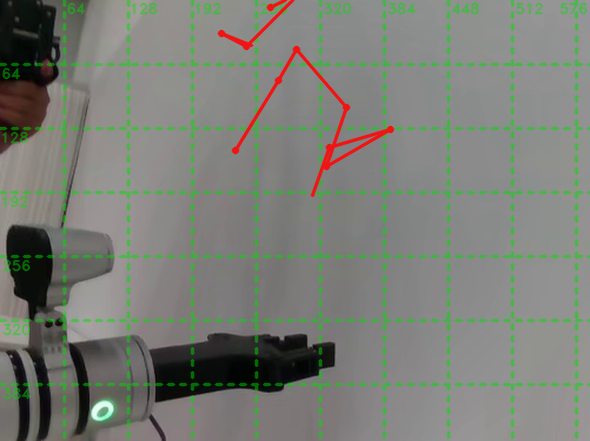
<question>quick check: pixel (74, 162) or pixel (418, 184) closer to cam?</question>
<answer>pixel (418, 184)</answer>
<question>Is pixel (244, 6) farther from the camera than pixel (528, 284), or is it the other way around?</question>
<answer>pixel (244, 6)</answer>
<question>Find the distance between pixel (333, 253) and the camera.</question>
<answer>765mm</answer>
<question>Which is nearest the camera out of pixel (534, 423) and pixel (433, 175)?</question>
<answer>pixel (534, 423)</answer>
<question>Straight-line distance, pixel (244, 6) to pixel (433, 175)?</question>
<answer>629mm</answer>
